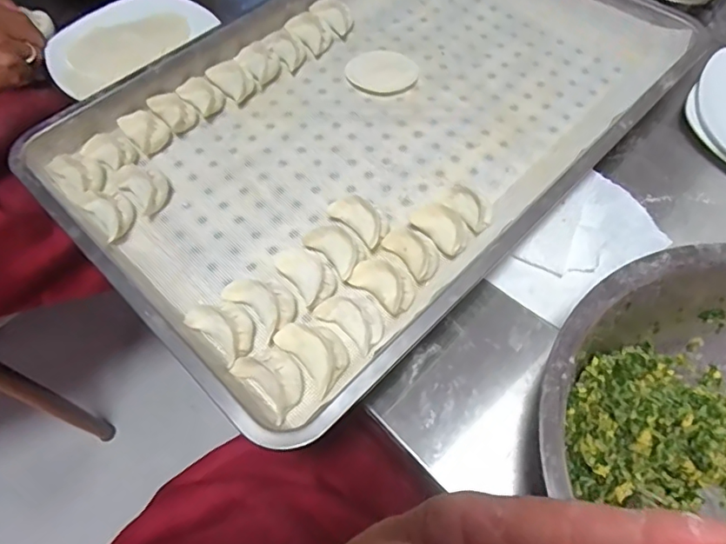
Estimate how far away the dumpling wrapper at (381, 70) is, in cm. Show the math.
Opposite edges: (343, 72), (419, 72)
Physical size ≈ 8.4 cm
Size in pixels = 419 - 343 = 76 px
Focal length ≈ 520 px
Depth = focal length · physical size / size in pixels = 520 · 8.4 / 76 = 57.5 cm
